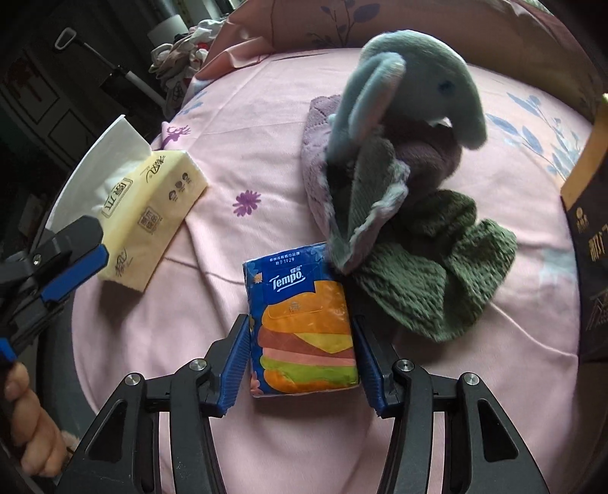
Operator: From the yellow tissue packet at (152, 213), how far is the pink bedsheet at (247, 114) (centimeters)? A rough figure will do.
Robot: roughly 17 cm
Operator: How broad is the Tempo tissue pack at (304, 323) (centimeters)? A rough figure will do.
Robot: 5 cm
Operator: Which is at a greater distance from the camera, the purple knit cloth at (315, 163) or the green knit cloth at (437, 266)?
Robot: Probably the purple knit cloth.
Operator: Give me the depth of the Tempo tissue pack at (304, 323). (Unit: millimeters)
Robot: Depth: 100 mm.
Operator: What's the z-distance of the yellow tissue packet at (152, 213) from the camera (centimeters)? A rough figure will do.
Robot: Close to 15 cm.
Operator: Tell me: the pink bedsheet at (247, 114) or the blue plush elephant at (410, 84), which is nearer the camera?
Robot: I'd say the blue plush elephant.
